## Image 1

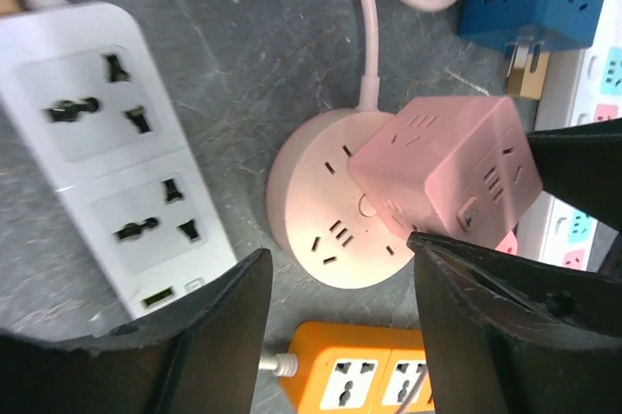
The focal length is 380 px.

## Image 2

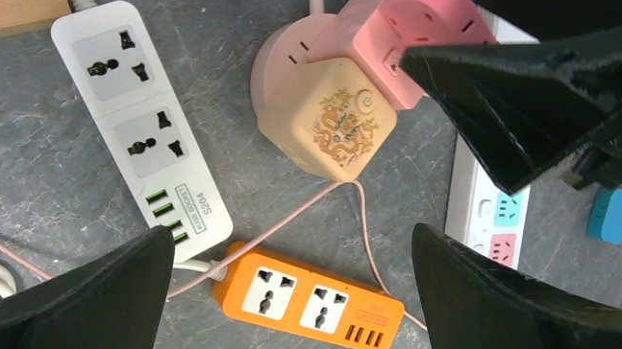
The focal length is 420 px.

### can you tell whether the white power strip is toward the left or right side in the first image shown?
left

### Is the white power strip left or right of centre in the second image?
left

